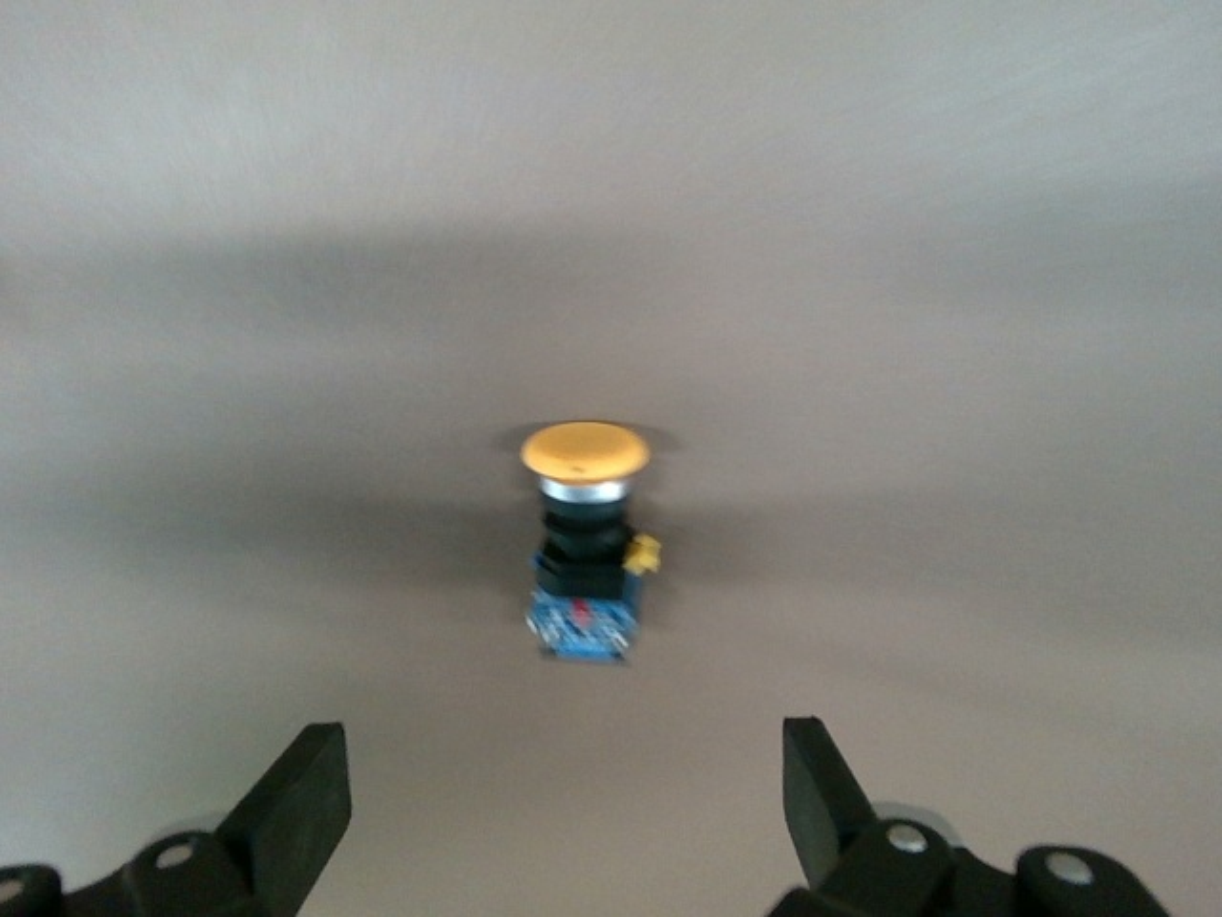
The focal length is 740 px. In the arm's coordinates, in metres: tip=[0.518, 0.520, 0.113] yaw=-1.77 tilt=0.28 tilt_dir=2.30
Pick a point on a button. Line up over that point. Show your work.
Button: pixel (581, 547)
Where the gripper would land: (633, 528)
Gap right in the picture ≈ -0.016 m
Gap up in the picture ≈ -0.002 m
Picture right, in the arm's axes = (cos(yaw), sin(yaw)) = (cos(-1.77), sin(-1.77)) = (-0.198, -0.980)
Picture up, in the arm's axes = (-sin(yaw), cos(yaw)) = (0.980, -0.198)
Move = gap right × picture right + gap up × picture up = -0.016 × (-0.198, -0.980) + (-0.002) × (0.980, -0.198) = (0.001, 0.016) m
Target = tip + move = (0.518, 0.520) + (0.001, 0.016) = (0.519, 0.536) m
Distance to move = √(0.001² + 0.016²) = 0.016 m
Lined up before the move (within 0.02 m)? 0.016 < 0.02, so yes
